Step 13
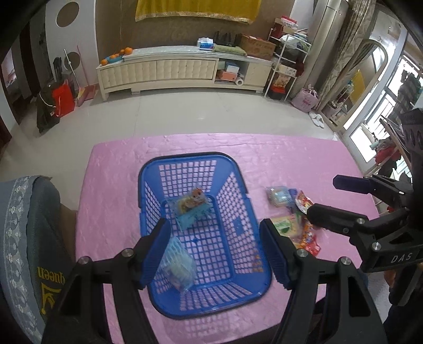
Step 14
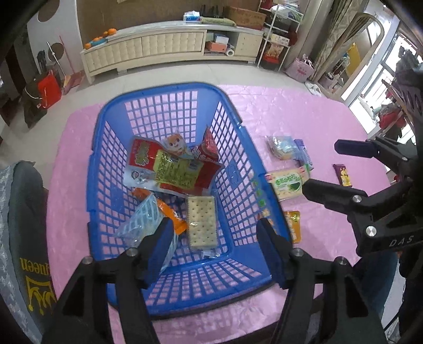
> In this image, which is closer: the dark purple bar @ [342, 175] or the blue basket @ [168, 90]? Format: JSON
{"value": "blue basket"}
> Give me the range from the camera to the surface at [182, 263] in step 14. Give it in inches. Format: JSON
{"value_in": 8.7}
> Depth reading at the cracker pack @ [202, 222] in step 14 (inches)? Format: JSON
{"value_in": 9.3}
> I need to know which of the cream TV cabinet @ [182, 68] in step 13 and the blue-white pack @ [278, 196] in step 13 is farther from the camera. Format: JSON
{"value": "cream TV cabinet"}
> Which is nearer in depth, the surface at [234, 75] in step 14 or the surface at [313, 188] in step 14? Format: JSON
{"value": "surface at [313, 188] in step 14"}
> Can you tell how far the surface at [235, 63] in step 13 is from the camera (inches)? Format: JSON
{"value_in": 50.2}
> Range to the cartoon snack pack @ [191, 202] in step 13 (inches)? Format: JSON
{"value_in": 12.5}
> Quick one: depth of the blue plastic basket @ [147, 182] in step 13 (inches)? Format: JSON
{"value_in": 10.3}
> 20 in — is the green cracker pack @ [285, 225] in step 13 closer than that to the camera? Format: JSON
{"value": true}
